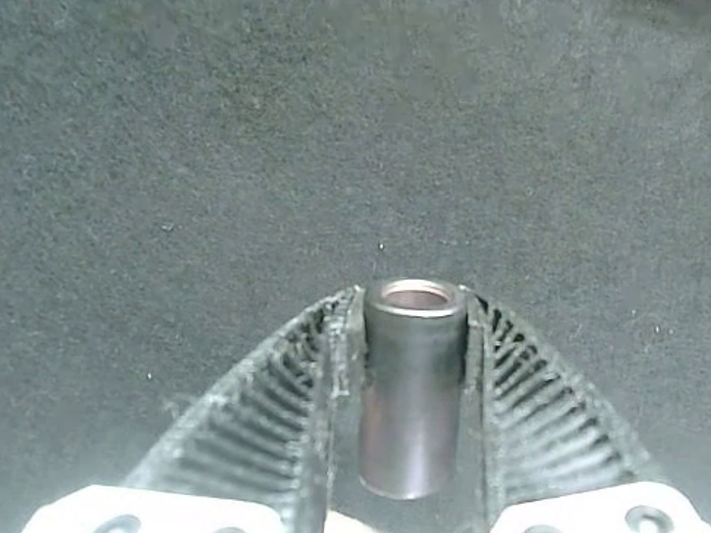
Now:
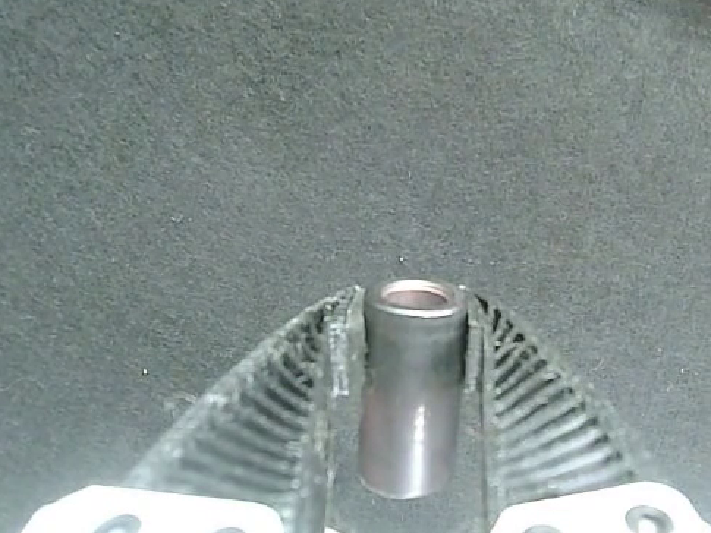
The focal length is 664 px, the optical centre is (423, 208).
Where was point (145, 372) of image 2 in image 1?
[150, 377]
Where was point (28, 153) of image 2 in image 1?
[26, 178]
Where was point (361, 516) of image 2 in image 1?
[366, 493]
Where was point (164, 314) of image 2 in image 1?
[164, 318]
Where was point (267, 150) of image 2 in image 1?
[246, 155]
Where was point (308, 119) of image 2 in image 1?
[282, 123]
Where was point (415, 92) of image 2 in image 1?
[379, 90]
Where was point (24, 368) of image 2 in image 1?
[35, 380]
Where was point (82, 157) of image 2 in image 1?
[76, 177]
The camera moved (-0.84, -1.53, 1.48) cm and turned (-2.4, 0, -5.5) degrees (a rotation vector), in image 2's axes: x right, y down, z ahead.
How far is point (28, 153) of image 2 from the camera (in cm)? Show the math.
In image 1: (26, 178)
Lens distortion: small
Without the rotation = (26, 178) rotated by (2.4, 0, 5.5) degrees = (30, 112)
Disparity in y = 112 − 153 = -41 px
Pixels from centre = 112 − 208 = -96 px
Depth = (focal length × move down − pixels from centre × move ahead) ÷ disparity = (664 × (-1.53) − (-96) × 1.48) ÷ (-41) = (-1015.92 − (-142.08)) ÷ (-41) = -873.84 ÷ (-41) = 21.3 cm
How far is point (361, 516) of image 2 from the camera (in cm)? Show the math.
In image 1: (366, 493)
Lens distortion: small
Without the rotation = (366, 493) rotated by (2.4, 0, 5.5) degrees = (342, 454)
Disparity in y = 454 − 516 = -62 px
Pixels from centre = 454 − 208 = 246 px
Depth = (focal length × move down − pixels from centre × move ahead) ÷ disparity = (664 × (-1.53) − 246 × 1.48) ÷ (-62) = (-1015.92 − 364.08) ÷ (-62) = -1380 ÷ (-62) = 22.3 cm
